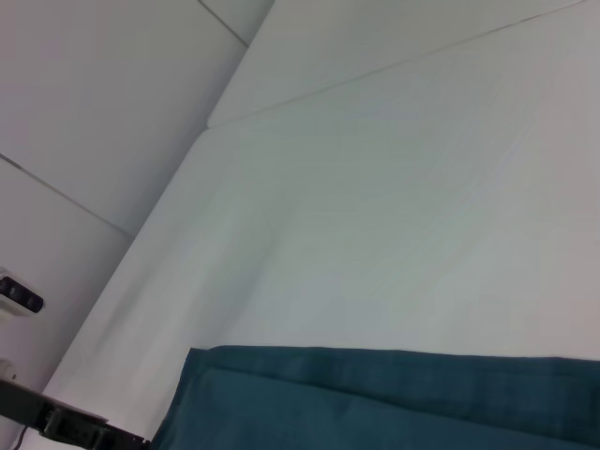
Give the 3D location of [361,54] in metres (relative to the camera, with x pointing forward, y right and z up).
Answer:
(0.649, 0.063, 0.196)

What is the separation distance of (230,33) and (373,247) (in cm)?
69.6

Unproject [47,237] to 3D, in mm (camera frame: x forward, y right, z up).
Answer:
(864, -389, -16)

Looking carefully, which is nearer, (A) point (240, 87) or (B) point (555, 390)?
(B) point (555, 390)

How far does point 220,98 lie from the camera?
3.173ft

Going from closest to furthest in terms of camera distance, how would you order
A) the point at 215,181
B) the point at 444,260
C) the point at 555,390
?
the point at 555,390, the point at 444,260, the point at 215,181

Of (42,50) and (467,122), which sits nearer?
(467,122)

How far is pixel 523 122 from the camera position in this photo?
15.52 inches

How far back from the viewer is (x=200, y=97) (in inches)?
38.66

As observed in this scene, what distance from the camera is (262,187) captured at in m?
0.65

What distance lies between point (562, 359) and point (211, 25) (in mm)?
867

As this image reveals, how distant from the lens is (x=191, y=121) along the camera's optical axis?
97.6 cm

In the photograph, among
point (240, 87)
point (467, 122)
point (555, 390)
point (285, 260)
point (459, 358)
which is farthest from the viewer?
point (240, 87)

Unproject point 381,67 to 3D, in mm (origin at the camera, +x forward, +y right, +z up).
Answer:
(596, 79, 166)

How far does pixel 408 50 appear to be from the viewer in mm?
574

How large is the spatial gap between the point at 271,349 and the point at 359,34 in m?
0.41

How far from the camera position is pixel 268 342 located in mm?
471

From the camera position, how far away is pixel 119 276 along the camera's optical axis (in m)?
0.85

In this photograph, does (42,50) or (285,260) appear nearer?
(285,260)

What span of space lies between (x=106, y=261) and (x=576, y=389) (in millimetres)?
787

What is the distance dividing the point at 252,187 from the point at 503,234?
37.4cm

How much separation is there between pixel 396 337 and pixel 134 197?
2.192 ft

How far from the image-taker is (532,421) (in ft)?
0.88
